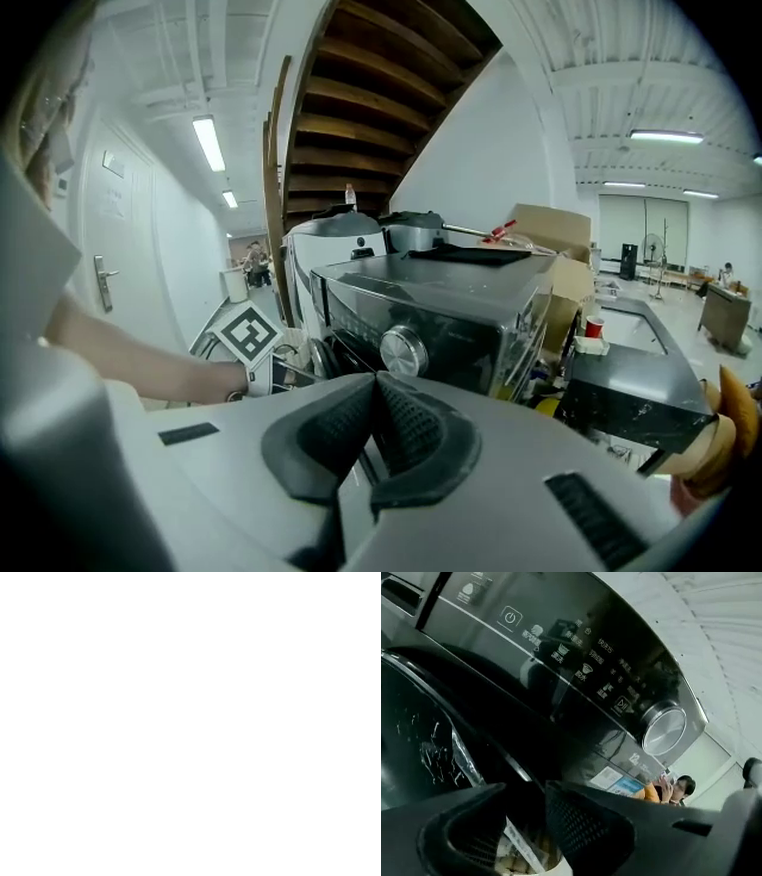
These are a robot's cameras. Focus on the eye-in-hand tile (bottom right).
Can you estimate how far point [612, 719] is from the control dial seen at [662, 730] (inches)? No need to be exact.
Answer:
2 in.
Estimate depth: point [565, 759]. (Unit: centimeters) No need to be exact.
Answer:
19 cm.
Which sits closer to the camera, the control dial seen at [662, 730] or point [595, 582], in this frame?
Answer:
Point [595, 582].
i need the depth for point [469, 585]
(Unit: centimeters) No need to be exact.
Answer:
8 cm.
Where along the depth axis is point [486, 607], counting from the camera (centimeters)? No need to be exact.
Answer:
9 cm.
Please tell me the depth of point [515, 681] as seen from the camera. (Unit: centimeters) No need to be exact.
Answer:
13 cm.
